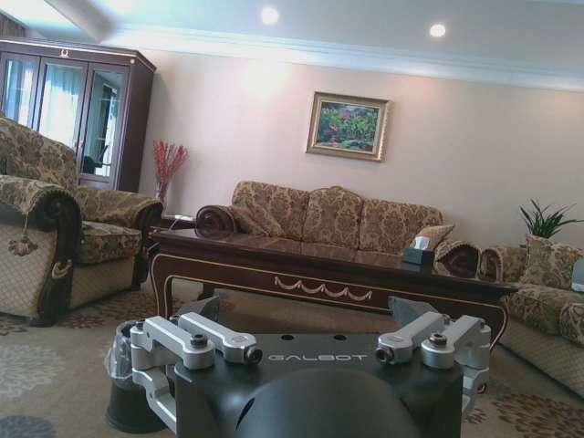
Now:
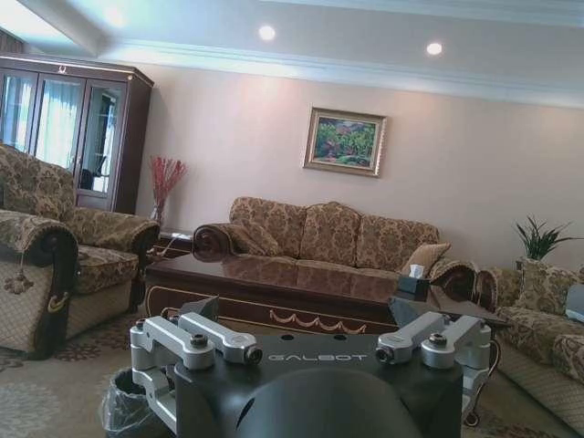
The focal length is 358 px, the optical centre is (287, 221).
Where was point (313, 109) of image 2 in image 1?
[316, 93]
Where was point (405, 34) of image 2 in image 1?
[408, 15]
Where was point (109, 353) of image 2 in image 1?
[113, 323]
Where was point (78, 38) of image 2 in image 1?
[81, 24]
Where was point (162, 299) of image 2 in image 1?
[167, 267]
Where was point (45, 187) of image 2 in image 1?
[48, 162]
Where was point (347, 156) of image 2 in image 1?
[349, 141]
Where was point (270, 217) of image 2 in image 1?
[273, 201]
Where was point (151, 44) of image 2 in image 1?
[154, 29]
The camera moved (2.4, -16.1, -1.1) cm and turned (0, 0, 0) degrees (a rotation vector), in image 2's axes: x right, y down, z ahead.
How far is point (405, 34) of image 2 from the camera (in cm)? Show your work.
Match in image 1: (408, 15)
Lens distortion: small
Corrected for the turn = (408, 15) rotated by (0, 0, 0) degrees = (408, 15)
Shift in y = 15 - 34 = -19 px
Pixels from centre = 15 - 221 = -206 px
Depth = (focal length * move down - pixels from centre * move ahead) / shift = (358 * (-16.1) - (-206) * (-1.1)) / (-19) = (-5763.8 - 226.6) / (-19) = -5990.4 / (-19) = 315.3 cm
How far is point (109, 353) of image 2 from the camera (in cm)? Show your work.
Match in image 1: (113, 323)
Lens distortion: small
Corrected for the turn = (113, 323) rotated by (0, 0, 0) degrees = (113, 323)
Shift in y = 323 - 353 = -30 px
Pixels from centre = 323 - 221 = 102 px
Depth = (focal length * move down - pixels from centre * move ahead) / shift = (358 * (-16.1) - 102 * (-1.1)) / (-30) = (-5763.8 - (-112.2)) / (-30) = -5651.6 / (-30) = 188.4 cm
